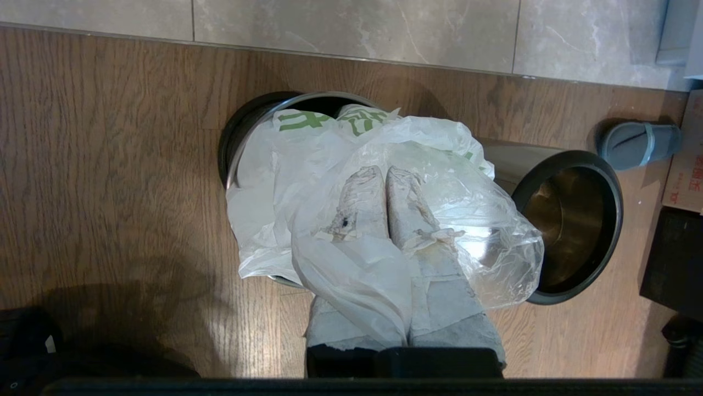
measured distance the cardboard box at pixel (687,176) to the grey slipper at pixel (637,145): 19.5 cm
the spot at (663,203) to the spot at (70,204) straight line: 134.0 cm
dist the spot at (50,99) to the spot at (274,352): 56.9 cm
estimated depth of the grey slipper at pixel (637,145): 81.5 cm
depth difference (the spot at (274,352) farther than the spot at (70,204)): 16.0 cm
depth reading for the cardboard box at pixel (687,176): 87.7 cm
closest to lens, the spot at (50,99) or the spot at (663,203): the spot at (50,99)
